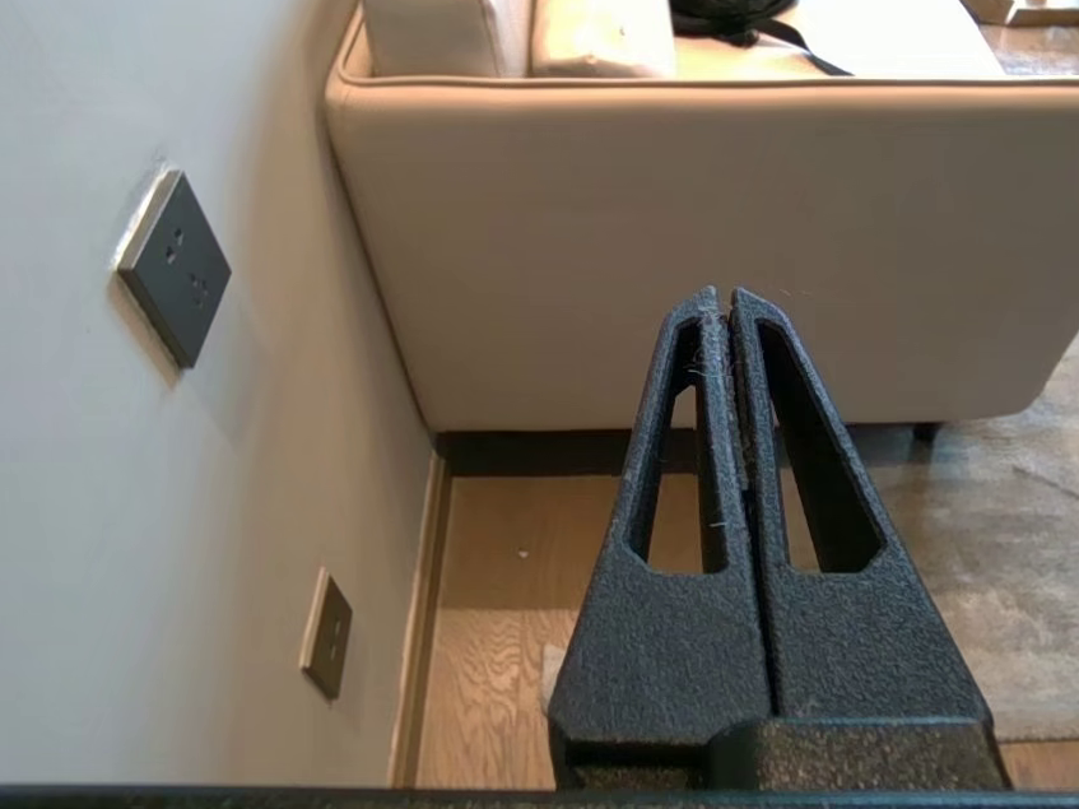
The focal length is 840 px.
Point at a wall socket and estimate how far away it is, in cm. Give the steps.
Location: (326, 632)
Edge pixels: (317, 687), (335, 584)
Size in pixels = √((335 - 317)² + (687 - 584)²) = 105 px
Real size ≈ 8.7 cm
Depth = focal length · real size / size in pixels = 840 · 8.7 / 105 = 69.6 cm
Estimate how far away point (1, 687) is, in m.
0.337
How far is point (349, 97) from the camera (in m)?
0.723
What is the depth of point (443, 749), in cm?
101.5
